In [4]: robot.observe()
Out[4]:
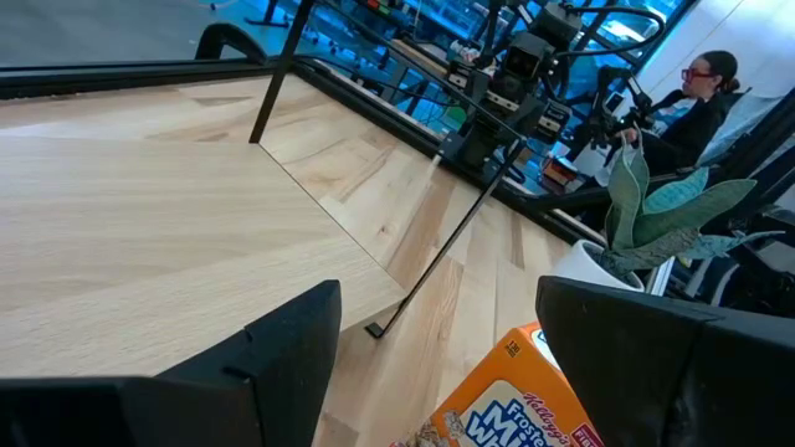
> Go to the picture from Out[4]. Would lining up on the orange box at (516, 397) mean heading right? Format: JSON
{"answer": true}
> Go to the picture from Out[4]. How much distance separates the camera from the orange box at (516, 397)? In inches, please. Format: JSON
{"answer_in": 7.1}
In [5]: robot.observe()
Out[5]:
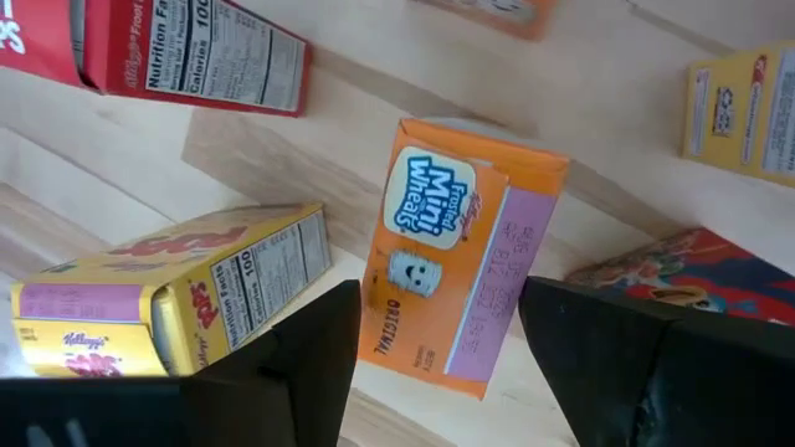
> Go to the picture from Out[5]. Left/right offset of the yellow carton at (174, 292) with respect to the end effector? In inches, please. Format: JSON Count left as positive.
{"left_in": 3.4}
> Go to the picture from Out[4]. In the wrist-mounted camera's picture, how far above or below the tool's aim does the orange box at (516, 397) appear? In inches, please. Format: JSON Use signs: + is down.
{"down_in": 3.1}
